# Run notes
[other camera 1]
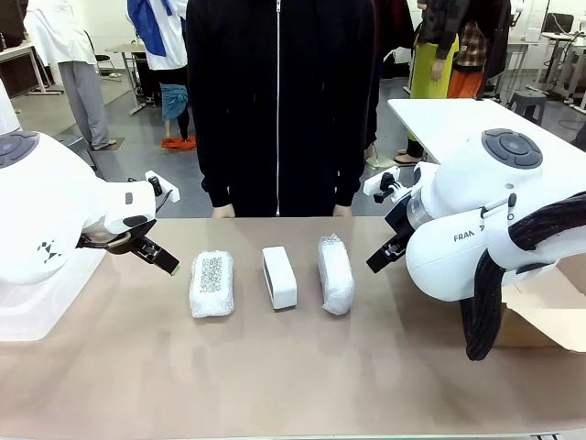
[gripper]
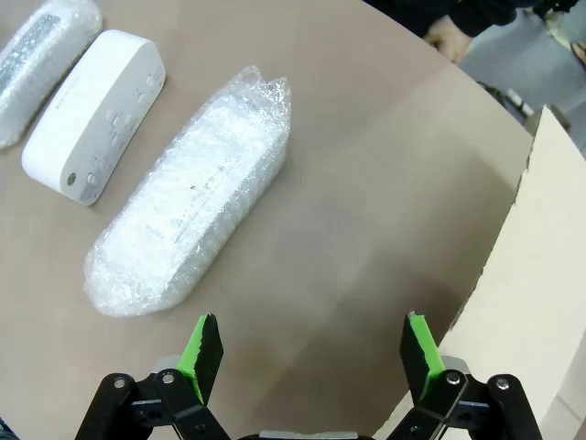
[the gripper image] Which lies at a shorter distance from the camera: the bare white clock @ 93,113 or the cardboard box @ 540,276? cardboard box
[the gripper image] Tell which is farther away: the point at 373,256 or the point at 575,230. point at 373,256
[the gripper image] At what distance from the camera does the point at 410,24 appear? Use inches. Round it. 15
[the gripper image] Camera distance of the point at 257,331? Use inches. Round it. 10
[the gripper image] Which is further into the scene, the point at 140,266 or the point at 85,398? point at 85,398
